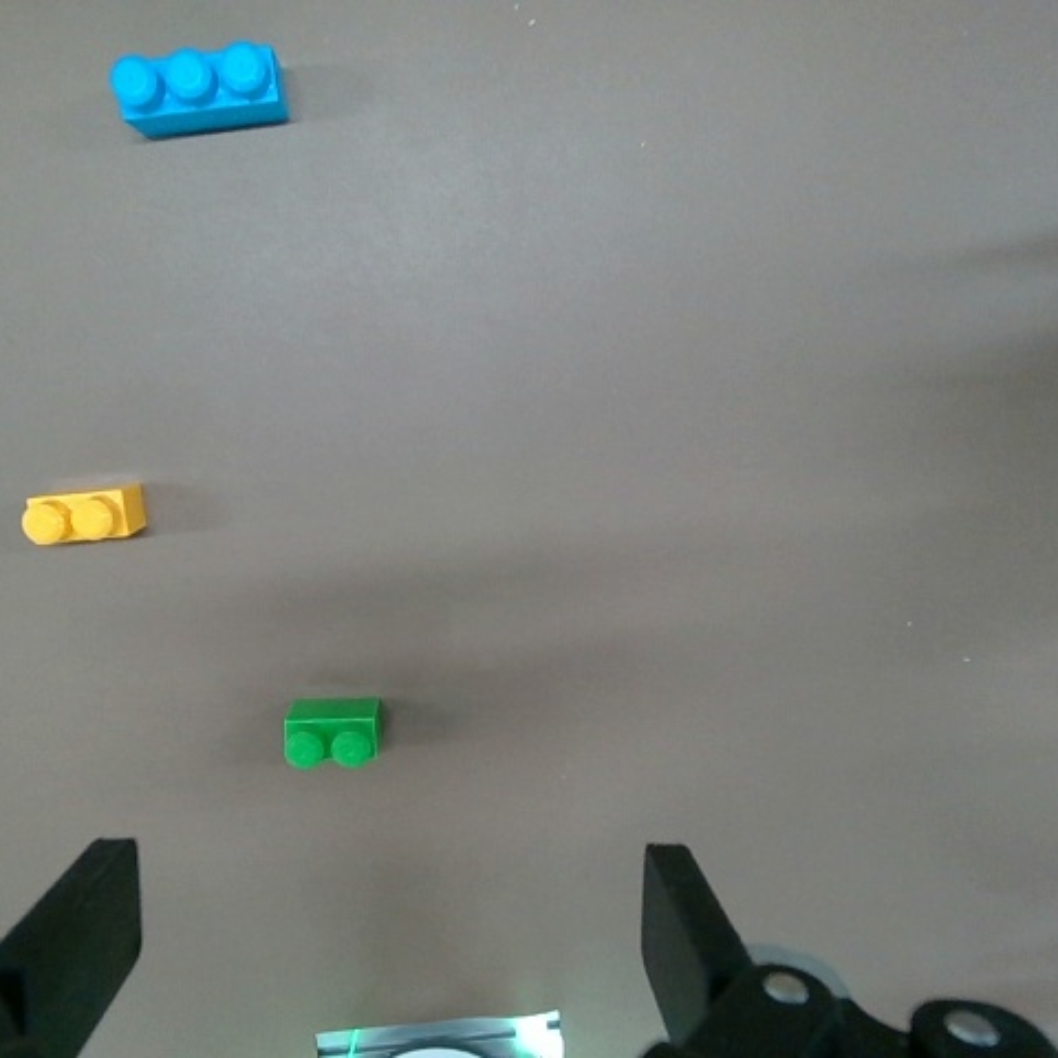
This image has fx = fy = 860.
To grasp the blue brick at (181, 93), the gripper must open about 5 cm.
